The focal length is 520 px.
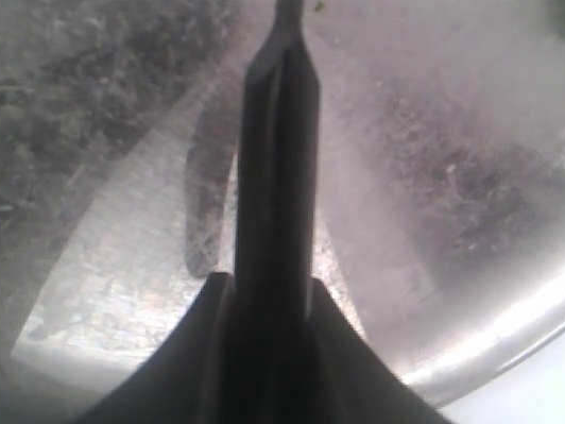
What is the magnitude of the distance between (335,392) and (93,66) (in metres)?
0.08

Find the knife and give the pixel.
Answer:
[273, 164]

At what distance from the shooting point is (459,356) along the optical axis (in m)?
0.19

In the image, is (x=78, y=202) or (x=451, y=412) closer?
(x=78, y=202)

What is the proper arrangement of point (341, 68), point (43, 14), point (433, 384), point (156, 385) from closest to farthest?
point (156, 385) → point (43, 14) → point (341, 68) → point (433, 384)

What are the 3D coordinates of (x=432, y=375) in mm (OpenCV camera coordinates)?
(53, 57, 186)

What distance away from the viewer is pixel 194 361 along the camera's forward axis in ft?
0.26

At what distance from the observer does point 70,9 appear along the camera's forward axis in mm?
97

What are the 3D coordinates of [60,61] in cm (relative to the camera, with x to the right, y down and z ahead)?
(-4.3, -2.9, 10.2)

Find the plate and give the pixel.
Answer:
(443, 186)

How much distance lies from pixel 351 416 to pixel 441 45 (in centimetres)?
8.9

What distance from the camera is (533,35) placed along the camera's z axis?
0.419 ft

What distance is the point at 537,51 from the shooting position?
131mm

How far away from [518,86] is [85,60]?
10.4 centimetres

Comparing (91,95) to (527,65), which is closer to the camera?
(91,95)

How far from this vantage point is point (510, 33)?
12.6cm

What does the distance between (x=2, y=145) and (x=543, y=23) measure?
125 mm

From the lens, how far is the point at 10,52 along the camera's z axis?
3.87 inches

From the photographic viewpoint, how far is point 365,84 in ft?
0.40
